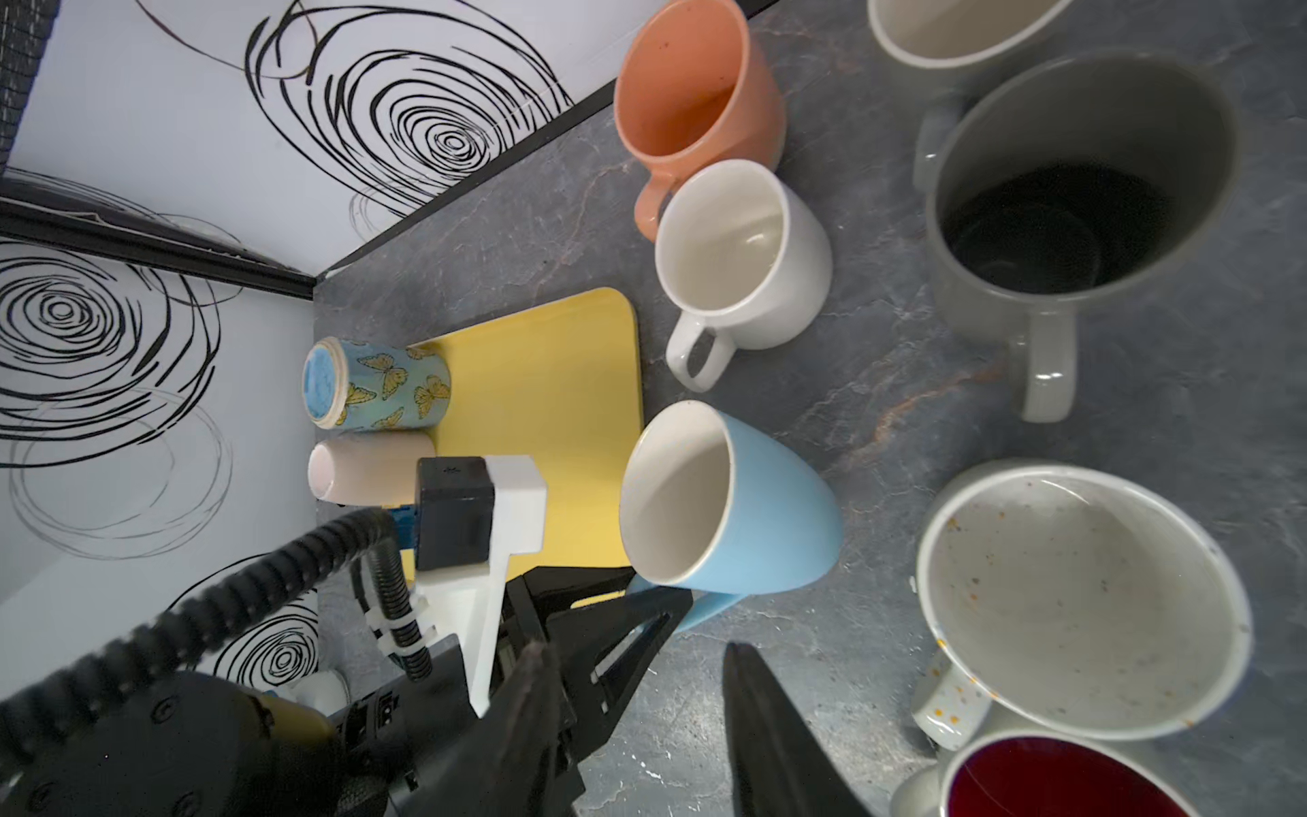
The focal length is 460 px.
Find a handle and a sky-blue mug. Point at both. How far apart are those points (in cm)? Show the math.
Handle: at (1041, 372), depth ~ 16.7 cm
Sky-blue mug: at (732, 523), depth ~ 18.1 cm
Difference across the image ~ 12.4 cm
Depth difference = 18.1 - 16.7 = 1.4 cm
Distance = sqrt(difference across the image**2 + depth difference**2) = sqrt(12.4**2 + 1.4**2) = 12.5 cm
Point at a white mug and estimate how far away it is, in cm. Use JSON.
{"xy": [1086, 611], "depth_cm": 22.1}
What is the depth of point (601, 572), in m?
0.24
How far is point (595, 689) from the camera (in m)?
0.21
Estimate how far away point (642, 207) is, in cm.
28.3
